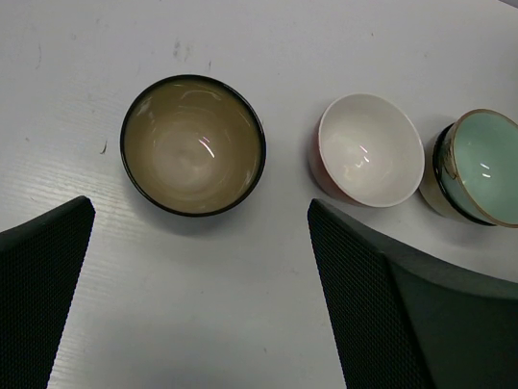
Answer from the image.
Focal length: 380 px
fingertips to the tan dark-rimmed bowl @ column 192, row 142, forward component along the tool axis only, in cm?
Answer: About 16.3 centimeters.
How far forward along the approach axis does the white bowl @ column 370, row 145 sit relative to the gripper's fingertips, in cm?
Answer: Close to 19.3 centimeters.
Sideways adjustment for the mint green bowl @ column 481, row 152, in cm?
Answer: I'd say 29.9 centimeters to the right.
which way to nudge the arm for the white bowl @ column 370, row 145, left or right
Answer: Confirmed: right.
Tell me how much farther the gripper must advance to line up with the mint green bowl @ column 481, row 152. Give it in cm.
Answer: 19.1 centimeters more.
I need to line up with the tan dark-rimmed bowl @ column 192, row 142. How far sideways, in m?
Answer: My estimate is 0.017 meters to the left.
